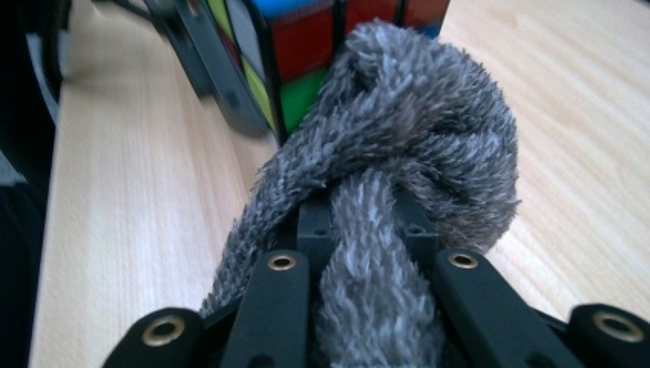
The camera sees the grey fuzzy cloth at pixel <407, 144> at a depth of 3.5 in.
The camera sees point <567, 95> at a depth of 10.8 in.
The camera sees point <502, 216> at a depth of 4.4 in.
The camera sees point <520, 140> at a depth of 9.5 in.
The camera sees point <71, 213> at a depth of 7.4 in.
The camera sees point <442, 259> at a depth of 2.7 in.
